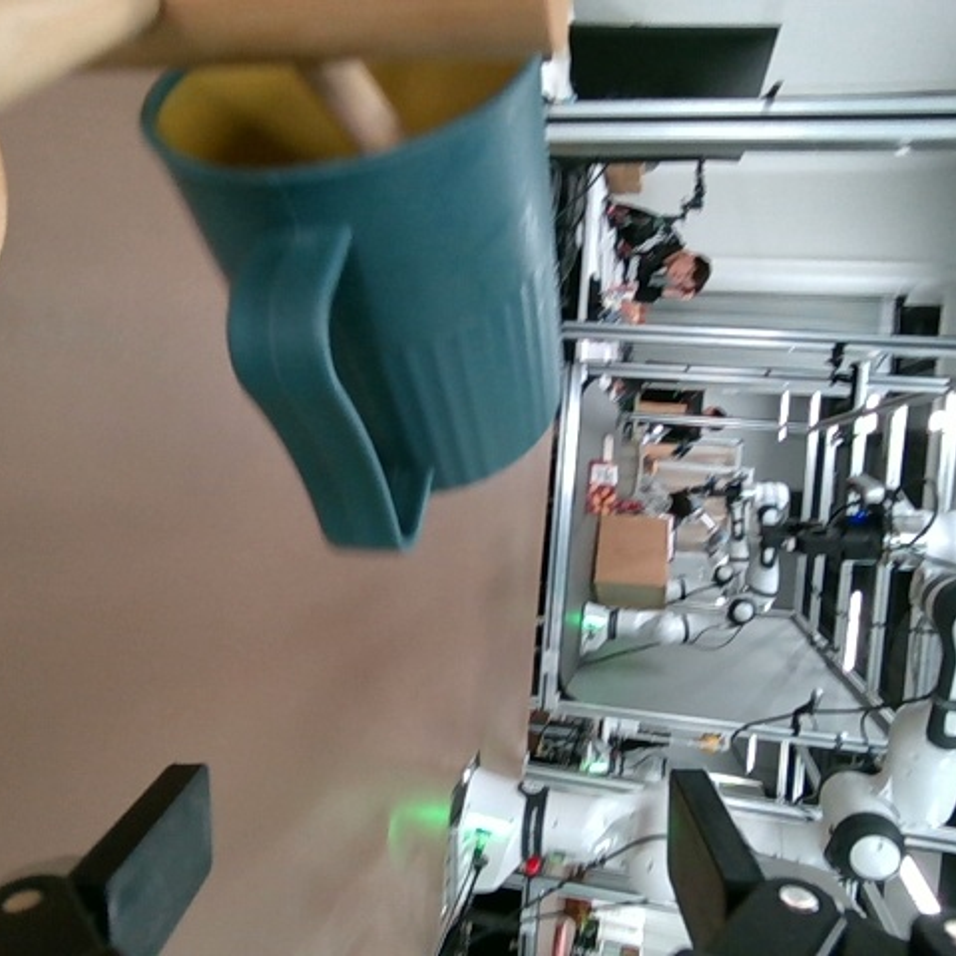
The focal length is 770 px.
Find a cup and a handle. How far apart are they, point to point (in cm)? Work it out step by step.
Cup: pixel (391, 273), depth ≈ 15.2 cm
Handle: pixel (369, 506), depth ≈ 16.8 cm
Difference across the image ≈ 4.7 cm
Depth difference = 16.8 − 15.2 = 1.6 cm
Straight-line distance = √(difference across the image² + depth difference²) = √(4.7² + 1.6²) = 5.0 cm
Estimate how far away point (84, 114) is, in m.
0.40
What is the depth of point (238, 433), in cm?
57.4
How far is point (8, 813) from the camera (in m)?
0.39
